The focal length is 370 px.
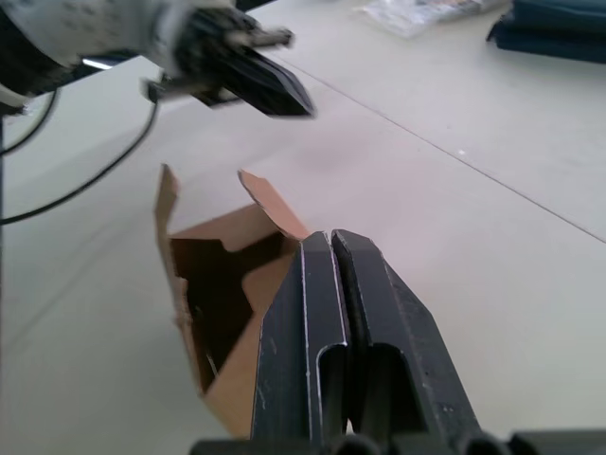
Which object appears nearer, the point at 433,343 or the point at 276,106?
the point at 433,343

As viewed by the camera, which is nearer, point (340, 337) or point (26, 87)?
point (340, 337)

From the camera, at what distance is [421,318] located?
6.7 centimetres

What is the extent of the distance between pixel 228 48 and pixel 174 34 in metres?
0.036

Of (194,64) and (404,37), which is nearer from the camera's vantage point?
(194,64)

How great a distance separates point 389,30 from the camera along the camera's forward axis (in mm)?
523

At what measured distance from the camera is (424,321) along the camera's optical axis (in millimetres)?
66

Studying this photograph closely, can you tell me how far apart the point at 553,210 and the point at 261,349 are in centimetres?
29.4

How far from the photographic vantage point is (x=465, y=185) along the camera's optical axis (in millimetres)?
313

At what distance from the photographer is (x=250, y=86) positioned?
0.231 meters

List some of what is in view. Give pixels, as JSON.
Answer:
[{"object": "box", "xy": [222, 284]}]

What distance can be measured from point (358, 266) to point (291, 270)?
0.044 ft

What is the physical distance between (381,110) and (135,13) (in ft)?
0.857

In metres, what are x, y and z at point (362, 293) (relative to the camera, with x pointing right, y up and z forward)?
(0.011, -0.012, 0.066)

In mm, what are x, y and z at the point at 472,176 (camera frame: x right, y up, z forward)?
(148, 42, 318)

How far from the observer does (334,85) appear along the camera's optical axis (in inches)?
17.96

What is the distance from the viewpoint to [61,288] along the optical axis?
307 mm

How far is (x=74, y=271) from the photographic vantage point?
1.039ft
